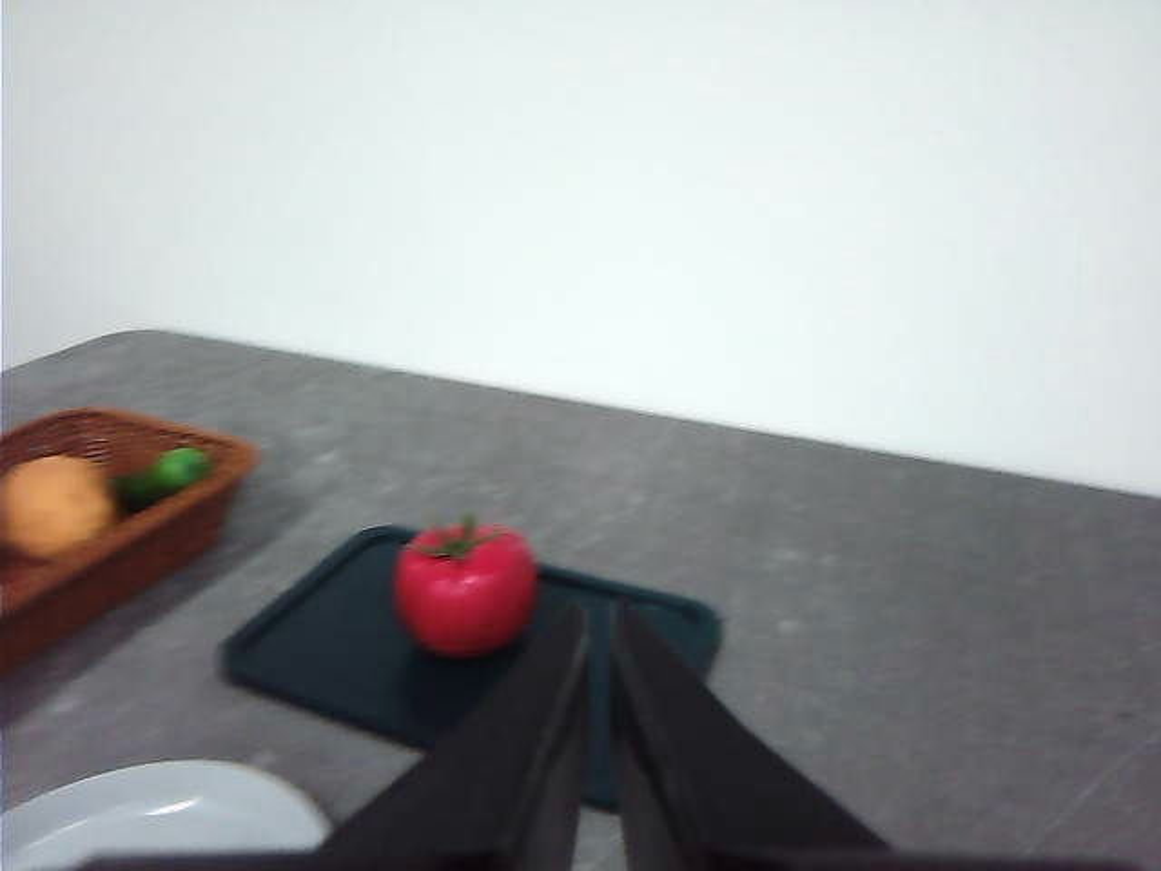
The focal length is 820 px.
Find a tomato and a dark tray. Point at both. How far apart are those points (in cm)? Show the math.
Tomato: pixel (465, 579), depth ≈ 45.0 cm
Dark tray: pixel (329, 648), depth ≈ 48.5 cm
Offset across the image ≈ 9.7 cm
Depth offset = 48.5 − 45.0 = 3.5 cm
Distance = √(offset across the image² + depth offset²) = √(9.7² + 3.5²) = 10.3 cm
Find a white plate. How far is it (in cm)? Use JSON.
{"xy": [191, 806], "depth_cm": 38.2}
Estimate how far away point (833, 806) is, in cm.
7.2
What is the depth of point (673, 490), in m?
0.663
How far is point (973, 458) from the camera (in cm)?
70.8
